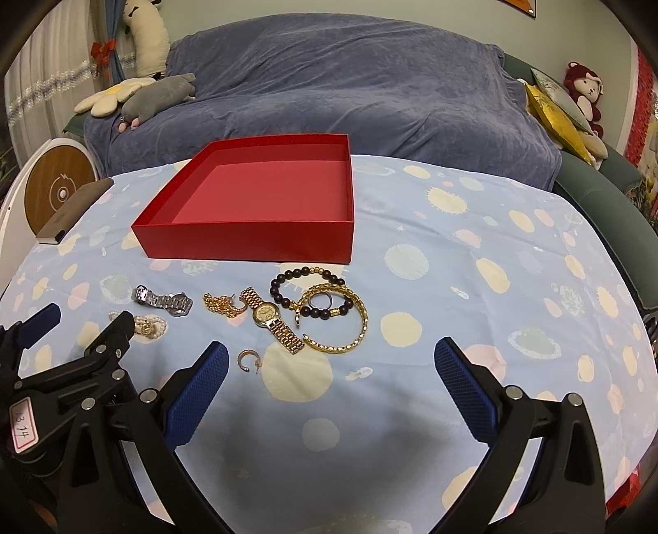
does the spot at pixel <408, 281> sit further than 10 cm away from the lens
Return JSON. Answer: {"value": true}
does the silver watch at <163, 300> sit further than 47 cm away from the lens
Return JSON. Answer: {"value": false}
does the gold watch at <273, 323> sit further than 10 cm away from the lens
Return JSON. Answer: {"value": true}
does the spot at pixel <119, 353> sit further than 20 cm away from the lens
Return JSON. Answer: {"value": false}
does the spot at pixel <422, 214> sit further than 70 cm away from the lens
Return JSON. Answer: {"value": false}
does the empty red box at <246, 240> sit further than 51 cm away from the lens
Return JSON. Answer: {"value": false}
